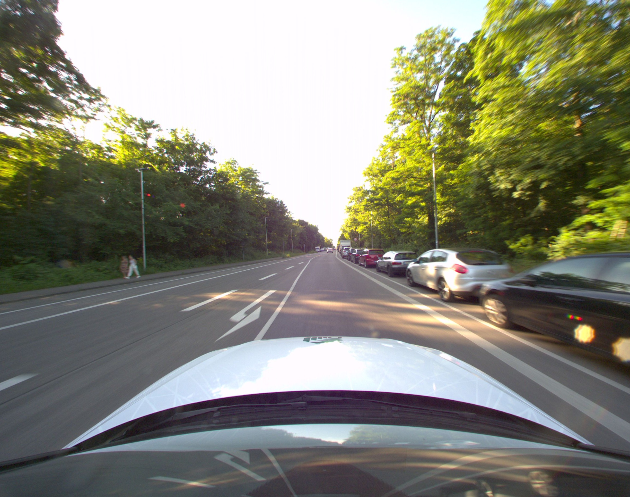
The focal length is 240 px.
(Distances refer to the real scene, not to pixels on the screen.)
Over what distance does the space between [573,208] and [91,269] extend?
93.5 ft

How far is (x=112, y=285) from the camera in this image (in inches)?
530

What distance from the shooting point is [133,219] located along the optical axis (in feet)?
63.5

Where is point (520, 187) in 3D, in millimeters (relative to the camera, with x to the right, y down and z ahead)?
(8553, -2511, 10034)

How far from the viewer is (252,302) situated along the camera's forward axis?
22.3 feet

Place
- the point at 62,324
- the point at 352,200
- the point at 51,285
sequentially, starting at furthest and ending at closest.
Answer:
1. the point at 352,200
2. the point at 51,285
3. the point at 62,324

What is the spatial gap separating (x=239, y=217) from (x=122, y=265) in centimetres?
1575

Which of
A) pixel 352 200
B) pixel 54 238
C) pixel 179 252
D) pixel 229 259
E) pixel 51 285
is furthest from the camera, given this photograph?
pixel 352 200

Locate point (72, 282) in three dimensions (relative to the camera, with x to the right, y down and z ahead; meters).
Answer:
(-14.68, 2.09, 14.00)

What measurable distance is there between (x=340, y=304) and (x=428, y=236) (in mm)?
17859

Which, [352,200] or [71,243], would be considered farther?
[352,200]

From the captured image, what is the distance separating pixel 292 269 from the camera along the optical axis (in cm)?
1787

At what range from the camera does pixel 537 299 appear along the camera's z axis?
3.58 m

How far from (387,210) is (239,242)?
24.2 m

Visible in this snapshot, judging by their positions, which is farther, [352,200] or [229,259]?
[352,200]

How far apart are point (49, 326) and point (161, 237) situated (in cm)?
2019

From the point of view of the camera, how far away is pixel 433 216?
69.9ft

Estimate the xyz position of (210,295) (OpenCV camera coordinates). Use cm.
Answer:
(-379, 166, 820)

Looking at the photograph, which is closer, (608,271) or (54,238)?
(608,271)

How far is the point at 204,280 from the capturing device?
13.3m

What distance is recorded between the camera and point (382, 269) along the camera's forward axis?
13704 mm

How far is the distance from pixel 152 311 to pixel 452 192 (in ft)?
64.0

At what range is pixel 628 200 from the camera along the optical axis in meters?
7.73
